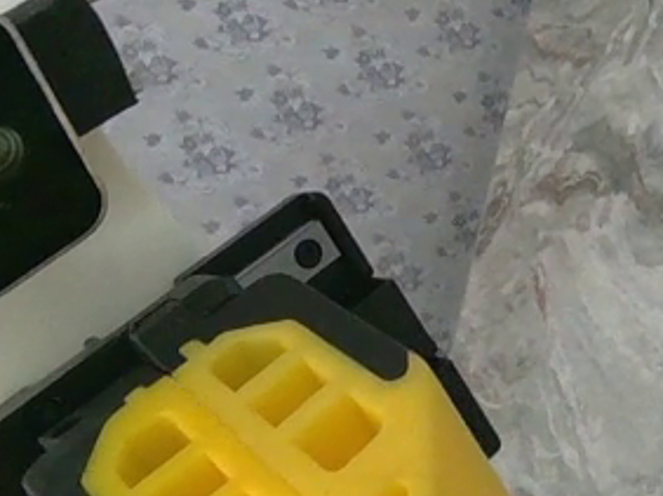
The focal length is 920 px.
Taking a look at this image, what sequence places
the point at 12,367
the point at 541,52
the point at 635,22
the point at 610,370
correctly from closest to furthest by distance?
the point at 12,367 → the point at 610,370 → the point at 635,22 → the point at 541,52

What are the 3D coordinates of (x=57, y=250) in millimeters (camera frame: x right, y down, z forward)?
(-41, 0, 142)

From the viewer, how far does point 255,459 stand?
116 millimetres

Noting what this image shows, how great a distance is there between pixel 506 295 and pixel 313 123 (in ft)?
0.746

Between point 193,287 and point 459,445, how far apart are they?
5.2 centimetres

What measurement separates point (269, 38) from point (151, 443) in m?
0.688

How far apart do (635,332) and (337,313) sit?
46.5 cm

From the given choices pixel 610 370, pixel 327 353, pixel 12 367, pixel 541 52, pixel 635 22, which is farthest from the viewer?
pixel 541 52

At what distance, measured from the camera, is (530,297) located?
67.4 cm

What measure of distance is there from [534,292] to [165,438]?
1.876 ft

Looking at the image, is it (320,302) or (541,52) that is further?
(541,52)

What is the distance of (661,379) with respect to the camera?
1.709ft

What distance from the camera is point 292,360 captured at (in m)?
0.125

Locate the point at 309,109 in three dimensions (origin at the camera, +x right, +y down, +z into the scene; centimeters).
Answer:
(-1.8, -11.9, 79.6)

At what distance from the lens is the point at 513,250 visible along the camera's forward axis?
71.2 centimetres

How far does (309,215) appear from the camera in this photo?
17.0 centimetres

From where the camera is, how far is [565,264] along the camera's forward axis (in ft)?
2.110

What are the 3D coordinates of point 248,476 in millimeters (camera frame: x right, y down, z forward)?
(-10, 28, 115)

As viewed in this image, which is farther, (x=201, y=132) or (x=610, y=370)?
(x=201, y=132)

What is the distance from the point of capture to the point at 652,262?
21.81 inches

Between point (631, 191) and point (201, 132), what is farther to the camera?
point (201, 132)

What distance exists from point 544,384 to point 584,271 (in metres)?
0.084

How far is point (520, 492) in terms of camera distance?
631mm
